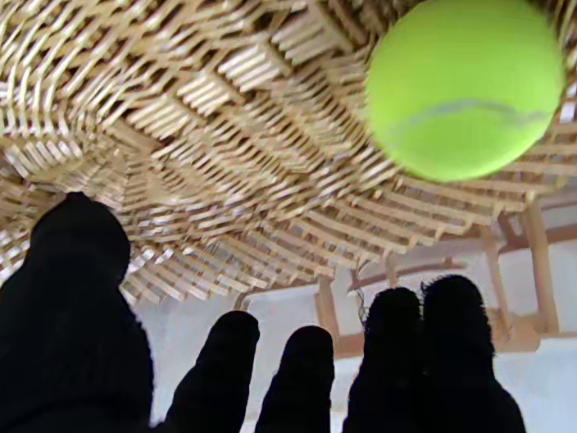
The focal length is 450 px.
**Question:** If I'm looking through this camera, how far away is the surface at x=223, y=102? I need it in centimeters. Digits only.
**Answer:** 21.2

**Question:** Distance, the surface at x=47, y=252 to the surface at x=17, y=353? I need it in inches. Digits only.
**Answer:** 0.7

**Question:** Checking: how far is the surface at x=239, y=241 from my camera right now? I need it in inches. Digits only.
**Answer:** 11.9

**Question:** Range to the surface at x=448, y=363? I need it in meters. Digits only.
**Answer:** 0.108

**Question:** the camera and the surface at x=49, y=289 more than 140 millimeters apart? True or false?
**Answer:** False.

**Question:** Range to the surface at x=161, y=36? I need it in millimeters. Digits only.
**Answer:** 172

